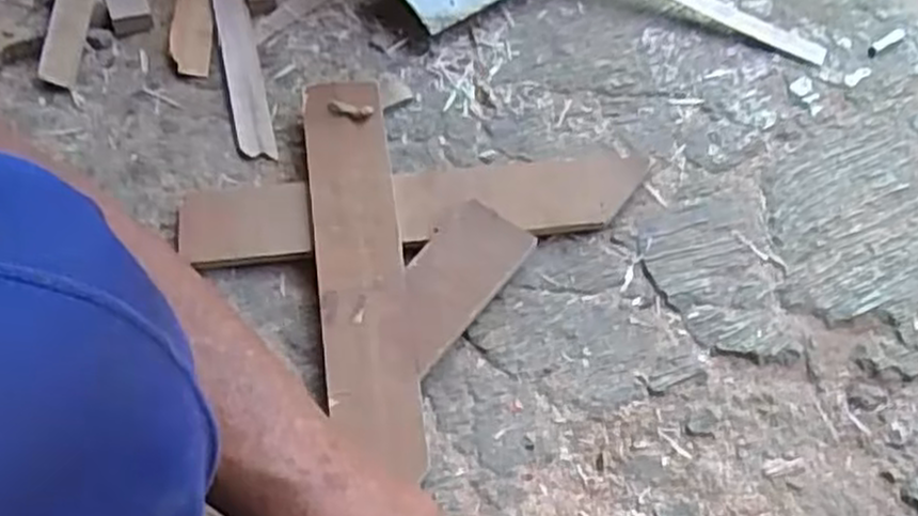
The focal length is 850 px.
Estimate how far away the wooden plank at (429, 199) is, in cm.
64.8
